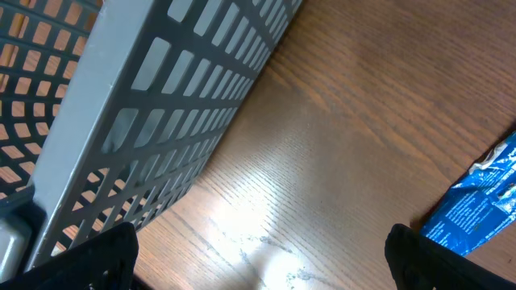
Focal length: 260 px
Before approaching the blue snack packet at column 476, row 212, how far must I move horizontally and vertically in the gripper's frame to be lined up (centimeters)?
right: 22.9 and down: 11.2
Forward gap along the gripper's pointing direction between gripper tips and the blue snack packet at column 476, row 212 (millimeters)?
145
